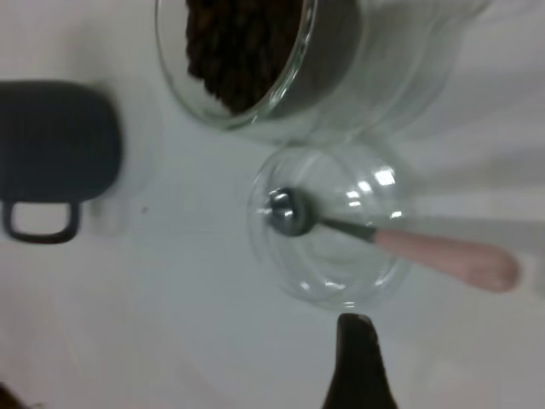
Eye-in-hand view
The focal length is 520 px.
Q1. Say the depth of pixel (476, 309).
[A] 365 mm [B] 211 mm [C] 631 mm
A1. [B] 211 mm

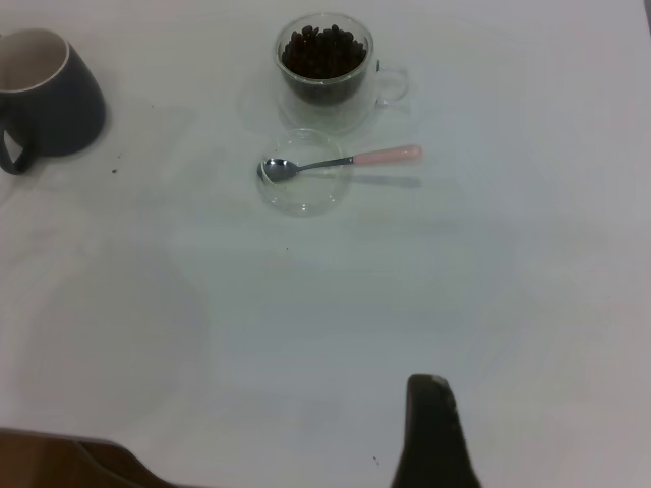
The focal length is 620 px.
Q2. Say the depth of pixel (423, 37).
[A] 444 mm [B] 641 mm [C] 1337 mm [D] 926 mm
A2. [B] 641 mm

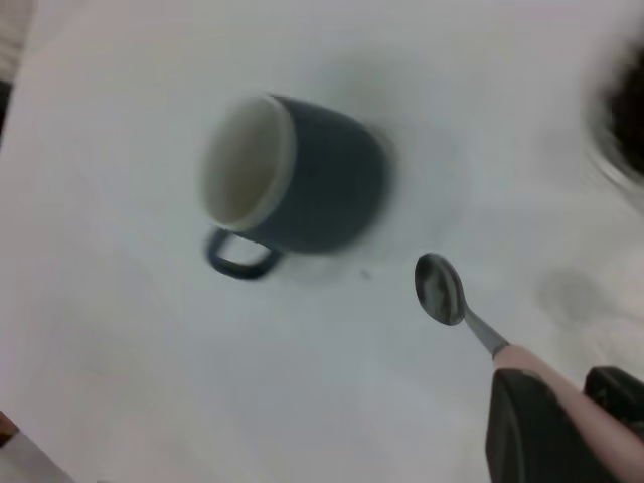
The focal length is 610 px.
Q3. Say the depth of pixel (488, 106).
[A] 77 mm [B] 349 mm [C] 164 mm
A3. [B] 349 mm

